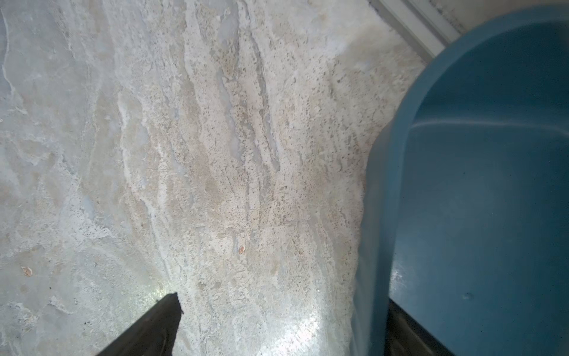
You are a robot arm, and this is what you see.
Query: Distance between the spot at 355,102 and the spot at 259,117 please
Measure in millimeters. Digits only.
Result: 68
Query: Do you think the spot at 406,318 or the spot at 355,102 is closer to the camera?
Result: spot at 406,318
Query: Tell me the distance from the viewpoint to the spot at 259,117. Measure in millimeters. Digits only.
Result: 147
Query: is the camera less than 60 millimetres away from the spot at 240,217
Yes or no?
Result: No
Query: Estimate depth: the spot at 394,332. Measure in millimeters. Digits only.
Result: 74
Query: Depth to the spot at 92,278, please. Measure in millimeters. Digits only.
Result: 173
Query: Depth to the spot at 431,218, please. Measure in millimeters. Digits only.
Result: 132
